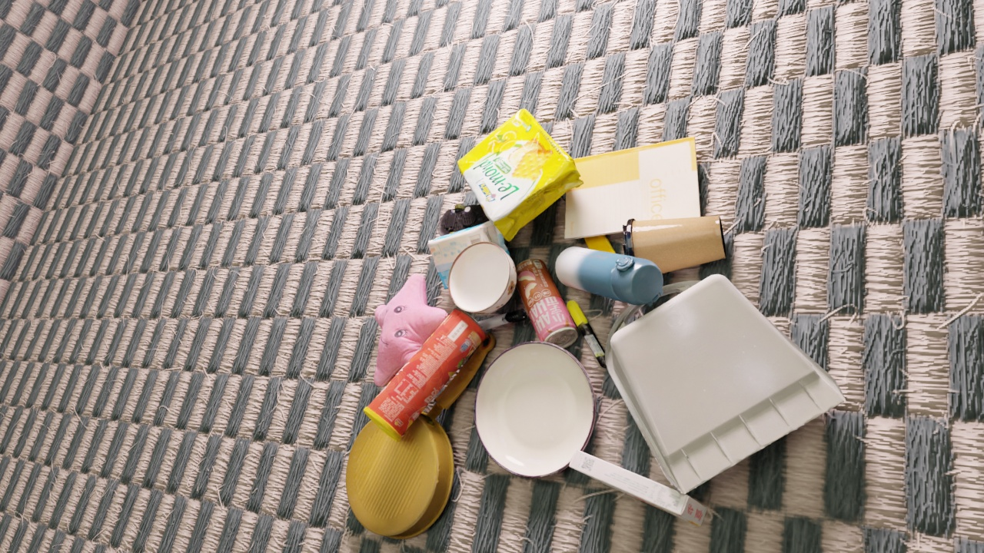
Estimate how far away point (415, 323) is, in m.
1.162
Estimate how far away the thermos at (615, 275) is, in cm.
98.4
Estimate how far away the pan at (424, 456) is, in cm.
111.6
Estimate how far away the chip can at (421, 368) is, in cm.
108.5
